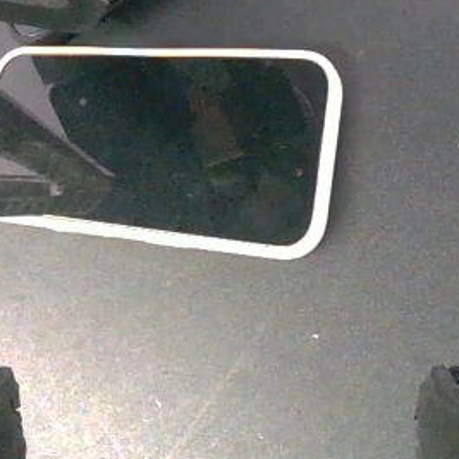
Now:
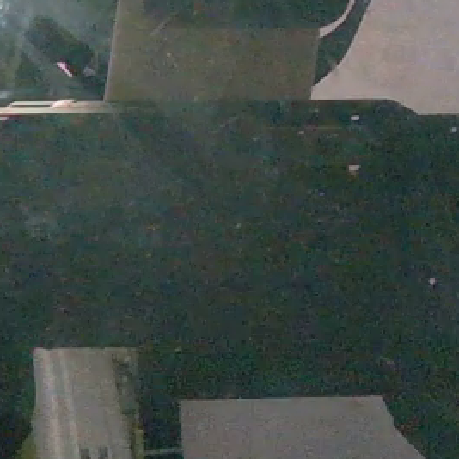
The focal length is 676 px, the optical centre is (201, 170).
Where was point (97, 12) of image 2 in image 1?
out of view
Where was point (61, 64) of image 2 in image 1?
out of view
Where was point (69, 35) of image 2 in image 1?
out of view
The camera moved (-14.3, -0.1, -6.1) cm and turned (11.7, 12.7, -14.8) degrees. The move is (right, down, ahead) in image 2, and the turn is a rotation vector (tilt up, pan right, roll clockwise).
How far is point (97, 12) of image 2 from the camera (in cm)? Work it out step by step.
In image 1: out of view, so can't triangulate
Depth by eye ≈ 7.5 cm
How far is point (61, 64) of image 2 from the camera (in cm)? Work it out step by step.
In image 1: out of view, so can't triangulate
Depth by eye ≈ 7.6 cm
